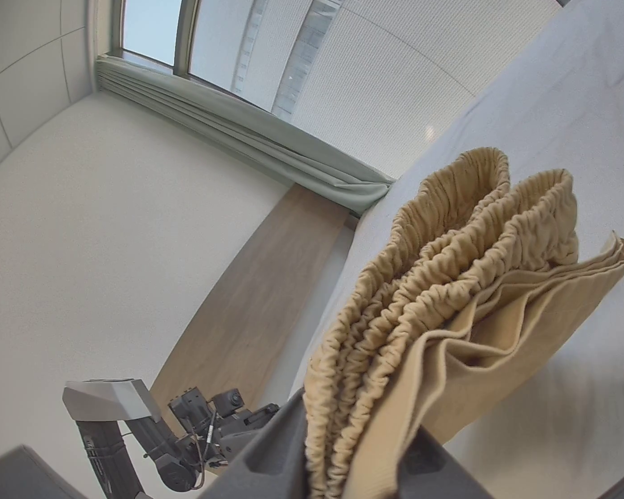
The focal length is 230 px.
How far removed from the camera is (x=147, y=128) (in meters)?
1.343

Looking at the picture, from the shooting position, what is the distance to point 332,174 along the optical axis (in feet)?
4.152

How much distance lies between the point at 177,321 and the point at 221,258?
0.350 meters

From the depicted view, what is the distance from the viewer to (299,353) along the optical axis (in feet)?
3.074

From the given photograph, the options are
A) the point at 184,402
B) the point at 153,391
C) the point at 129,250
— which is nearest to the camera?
the point at 184,402

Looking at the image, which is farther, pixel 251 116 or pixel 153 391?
pixel 251 116

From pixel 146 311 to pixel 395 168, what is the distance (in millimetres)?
1419

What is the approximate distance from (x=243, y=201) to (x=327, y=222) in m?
0.496

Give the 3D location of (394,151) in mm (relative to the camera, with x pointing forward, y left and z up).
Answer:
(1188, -445, 549)

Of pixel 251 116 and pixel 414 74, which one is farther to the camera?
pixel 251 116

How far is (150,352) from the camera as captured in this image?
78.1 centimetres

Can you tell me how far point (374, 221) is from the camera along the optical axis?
106.4cm

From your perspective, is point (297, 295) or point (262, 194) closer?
point (297, 295)

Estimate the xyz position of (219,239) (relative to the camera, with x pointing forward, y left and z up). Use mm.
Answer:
(1135, 462, 53)

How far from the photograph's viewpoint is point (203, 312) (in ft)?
3.016

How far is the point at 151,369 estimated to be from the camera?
0.750 metres

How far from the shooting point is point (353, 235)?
1372 millimetres

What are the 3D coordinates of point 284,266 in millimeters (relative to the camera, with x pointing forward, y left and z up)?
(1136, 133, -83)

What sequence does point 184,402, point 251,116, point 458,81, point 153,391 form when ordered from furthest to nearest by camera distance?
point 251,116 → point 458,81 → point 153,391 → point 184,402

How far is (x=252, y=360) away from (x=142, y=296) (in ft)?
1.816

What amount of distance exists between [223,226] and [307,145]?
61.3cm

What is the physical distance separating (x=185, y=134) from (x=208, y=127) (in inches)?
9.03

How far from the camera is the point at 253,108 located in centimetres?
116.9
